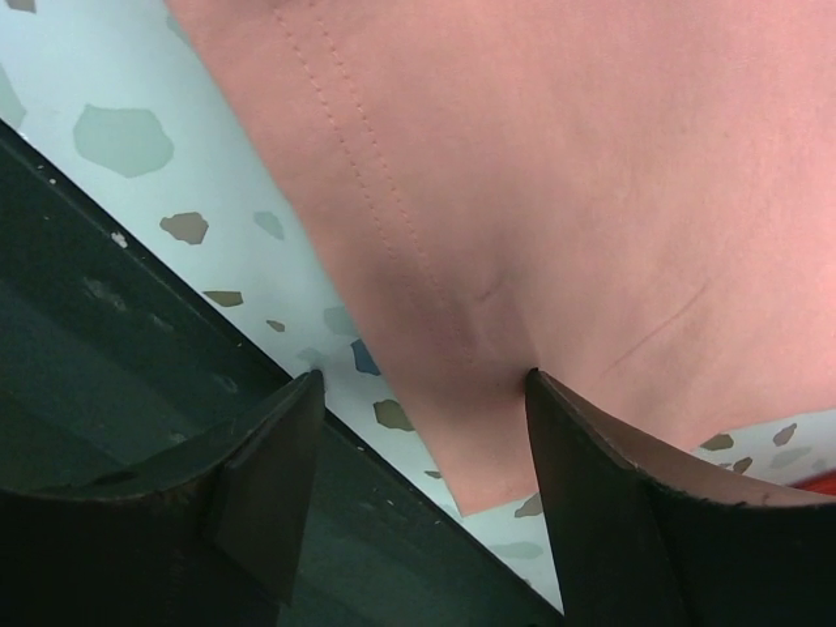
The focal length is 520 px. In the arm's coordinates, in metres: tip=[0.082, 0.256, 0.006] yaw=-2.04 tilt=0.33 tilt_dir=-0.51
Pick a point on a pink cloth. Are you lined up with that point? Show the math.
Pink cloth: pixel (579, 190)
Going straight down, the gripper lands at: (423, 378)
Error right in the image: about 0.036 m
Error up in the image: about 0.057 m
Image right, in the arm's axes = (cos(yaw), sin(yaw)) = (cos(-2.04), sin(-2.04)) = (-0.452, -0.892)
Image up, in the arm's axes = (-sin(yaw), cos(yaw)) = (0.892, -0.452)
Move = error right * image right + error up * image up = 0.036 * (-0.452, -0.892) + 0.057 * (0.892, -0.452) = (0.035, -0.058) m
New position = tip + move = (0.082, 0.256) + (0.035, -0.058) = (0.117, 0.198) m
Length of the move = sqrt(0.035^2 + (-0.058)^2) = 0.068 m
Lined up (within 0.02 m)? 0.068 >= 0.02, so no
